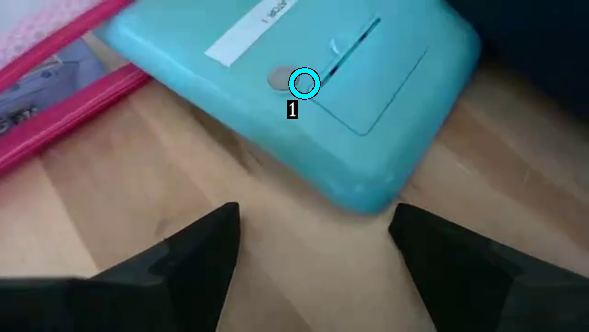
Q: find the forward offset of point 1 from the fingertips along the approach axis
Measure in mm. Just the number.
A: 14
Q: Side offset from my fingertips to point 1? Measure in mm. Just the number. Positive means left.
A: 6
